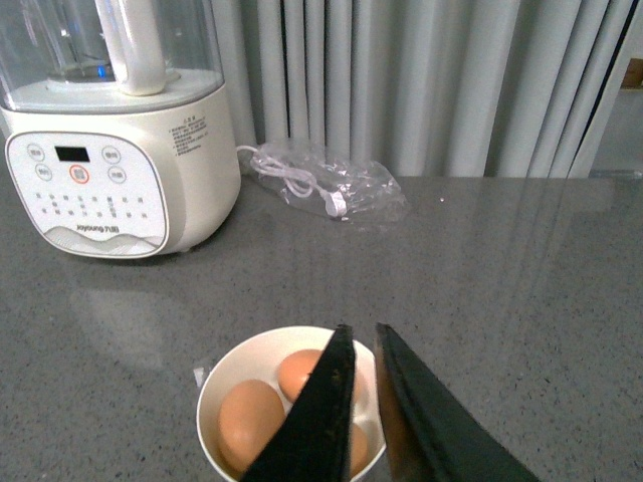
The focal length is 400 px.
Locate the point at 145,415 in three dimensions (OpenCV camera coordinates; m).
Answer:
(-0.126, 0.121, 0.282)

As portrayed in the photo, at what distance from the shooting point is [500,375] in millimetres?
309

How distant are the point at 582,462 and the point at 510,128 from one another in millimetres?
515

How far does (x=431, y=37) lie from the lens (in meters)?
0.545

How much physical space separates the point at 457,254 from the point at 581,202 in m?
0.257

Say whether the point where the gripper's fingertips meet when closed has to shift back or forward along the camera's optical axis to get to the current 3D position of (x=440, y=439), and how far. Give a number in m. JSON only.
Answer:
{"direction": "back", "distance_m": 0.037}

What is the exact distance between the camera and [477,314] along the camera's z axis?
370mm

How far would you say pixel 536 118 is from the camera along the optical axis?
60.1cm

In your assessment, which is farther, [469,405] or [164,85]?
[164,85]

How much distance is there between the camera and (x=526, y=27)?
0.548 metres

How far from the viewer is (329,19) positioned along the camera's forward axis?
532 mm

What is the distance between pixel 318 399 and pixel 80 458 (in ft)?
0.868

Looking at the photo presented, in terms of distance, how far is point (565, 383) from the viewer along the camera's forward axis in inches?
11.90

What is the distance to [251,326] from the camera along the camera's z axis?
360 mm

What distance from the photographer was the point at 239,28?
0.538 m

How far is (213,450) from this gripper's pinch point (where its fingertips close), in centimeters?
16.5

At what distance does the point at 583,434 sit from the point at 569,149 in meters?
0.502

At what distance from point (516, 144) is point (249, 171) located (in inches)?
16.82

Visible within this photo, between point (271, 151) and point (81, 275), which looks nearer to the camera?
point (81, 275)

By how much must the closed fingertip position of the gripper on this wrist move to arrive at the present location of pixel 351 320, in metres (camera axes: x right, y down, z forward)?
(0.018, 0.046, 0.265)

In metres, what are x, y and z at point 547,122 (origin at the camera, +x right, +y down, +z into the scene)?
(0.343, -0.190, 0.607)

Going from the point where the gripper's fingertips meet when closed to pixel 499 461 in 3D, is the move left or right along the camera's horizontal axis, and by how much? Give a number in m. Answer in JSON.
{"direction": "right", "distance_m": 0.019}

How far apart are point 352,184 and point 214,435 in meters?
0.356

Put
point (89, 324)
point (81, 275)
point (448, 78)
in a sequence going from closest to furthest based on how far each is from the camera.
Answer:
point (89, 324) < point (81, 275) < point (448, 78)

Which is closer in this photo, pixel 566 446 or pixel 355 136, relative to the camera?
pixel 566 446

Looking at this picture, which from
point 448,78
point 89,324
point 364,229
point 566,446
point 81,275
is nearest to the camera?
point 566,446

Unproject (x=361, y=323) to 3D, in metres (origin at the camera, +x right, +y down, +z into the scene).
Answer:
(0.035, 0.070, 0.361)
